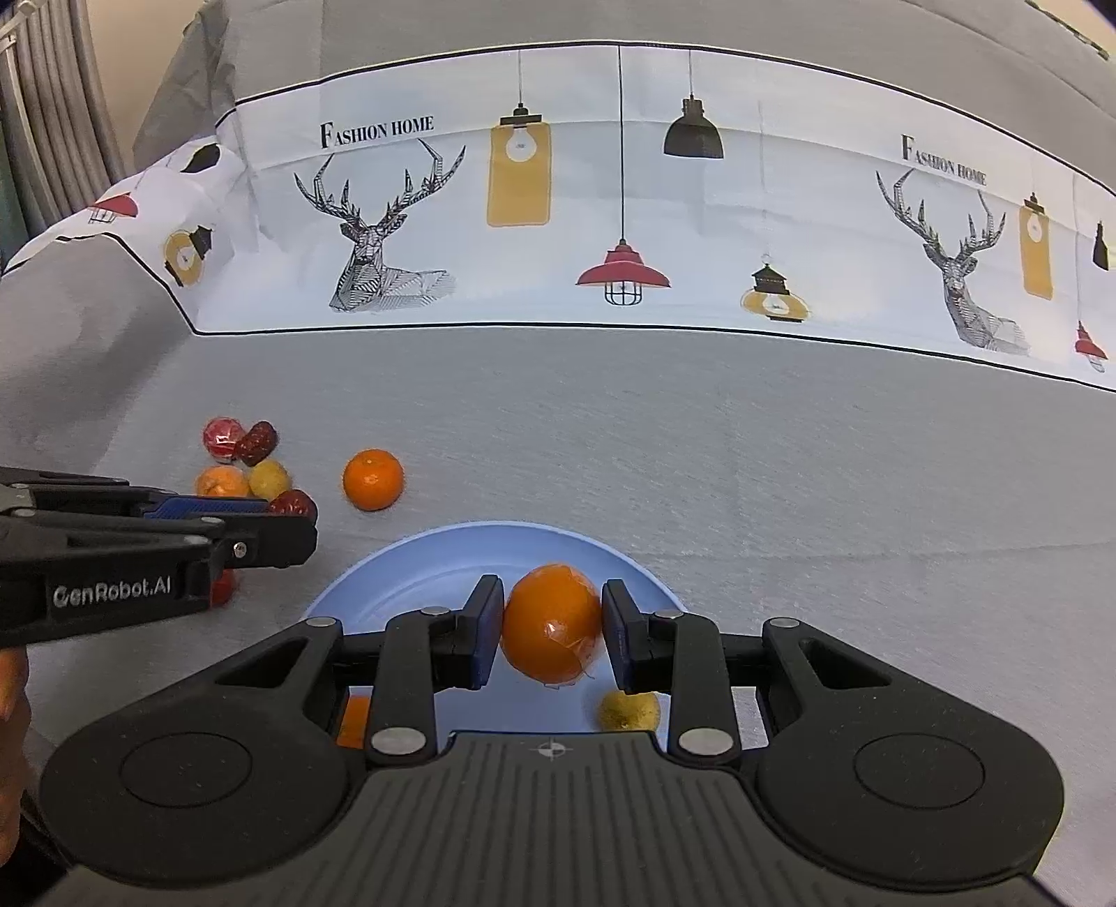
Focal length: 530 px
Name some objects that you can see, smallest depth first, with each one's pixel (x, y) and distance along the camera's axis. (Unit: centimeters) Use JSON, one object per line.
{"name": "yellow round fruit", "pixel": [618, 711], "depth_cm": 19.7}
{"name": "red round fruit", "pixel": [223, 589], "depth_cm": 24.7}
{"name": "blue plate", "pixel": [441, 566], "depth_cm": 25.5}
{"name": "yellow round fruit", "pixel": [268, 479], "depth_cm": 29.2}
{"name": "red round fruit", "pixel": [221, 435], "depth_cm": 31.3}
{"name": "dark red date fruit", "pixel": [261, 440], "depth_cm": 32.1}

